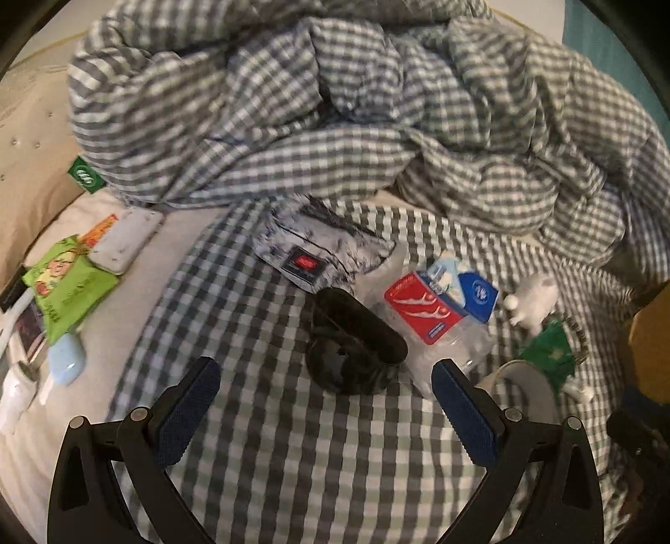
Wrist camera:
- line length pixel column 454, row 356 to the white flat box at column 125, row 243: 343 mm
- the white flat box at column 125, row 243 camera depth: 235 mm
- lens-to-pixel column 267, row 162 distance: 263 mm
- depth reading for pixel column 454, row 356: 145 mm
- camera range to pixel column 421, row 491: 124 mm
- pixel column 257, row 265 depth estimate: 239 mm
